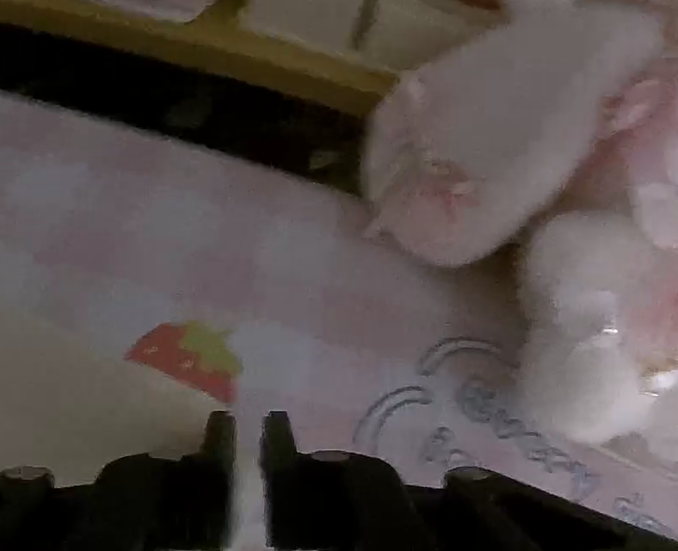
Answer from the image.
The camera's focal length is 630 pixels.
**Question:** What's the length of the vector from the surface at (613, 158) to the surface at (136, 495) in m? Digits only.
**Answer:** 0.172

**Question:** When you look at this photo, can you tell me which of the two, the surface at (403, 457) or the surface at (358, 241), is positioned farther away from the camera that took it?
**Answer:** surface at (358, 241)

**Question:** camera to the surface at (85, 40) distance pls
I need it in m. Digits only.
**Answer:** 0.262

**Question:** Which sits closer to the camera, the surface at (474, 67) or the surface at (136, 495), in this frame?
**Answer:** surface at (136, 495)

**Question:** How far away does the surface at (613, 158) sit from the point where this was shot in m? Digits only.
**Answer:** 0.189

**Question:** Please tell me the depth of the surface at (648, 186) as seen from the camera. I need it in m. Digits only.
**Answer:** 0.181

